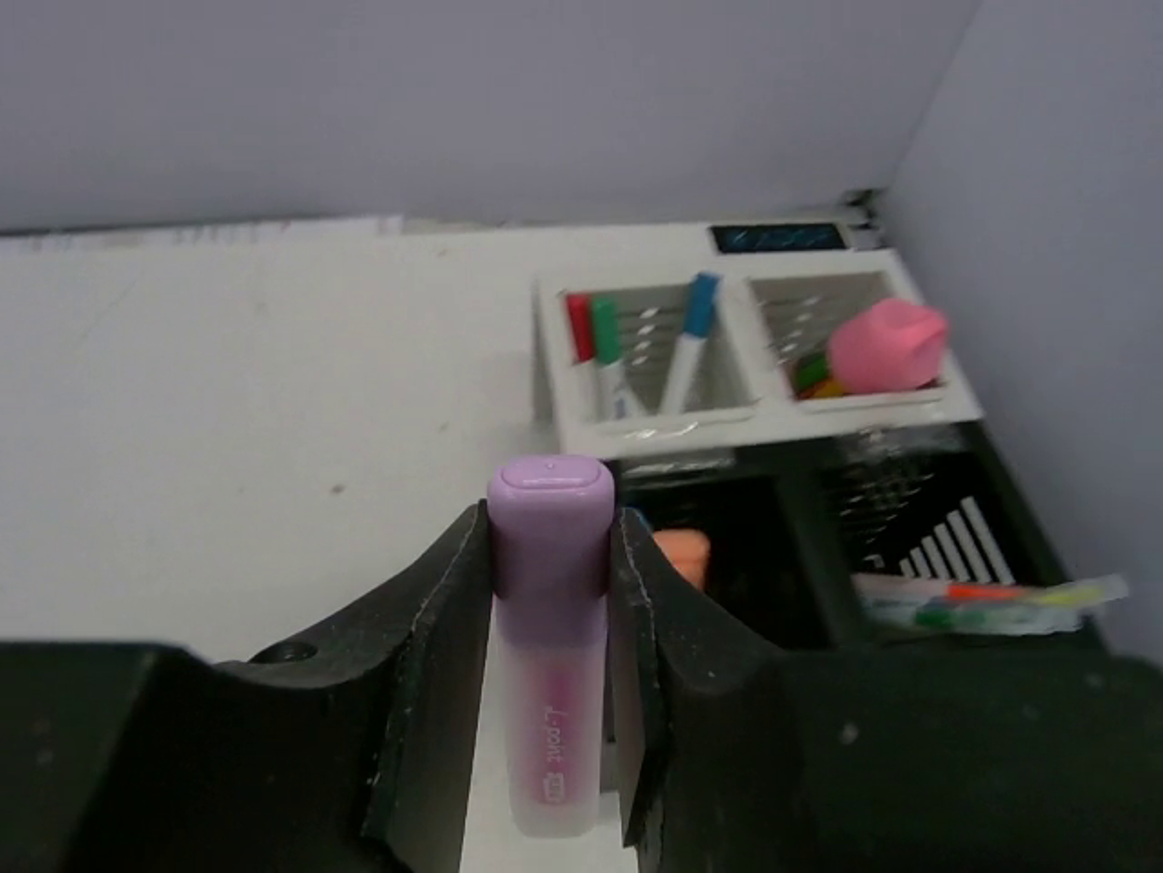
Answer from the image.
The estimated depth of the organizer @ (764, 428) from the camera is 0.30 m.
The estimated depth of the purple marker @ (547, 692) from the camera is 0.15 m.
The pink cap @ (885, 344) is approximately 0.05 m in width.
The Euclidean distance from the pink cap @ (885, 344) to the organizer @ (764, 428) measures 0.06 m.
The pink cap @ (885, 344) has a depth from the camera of 0.30 m.
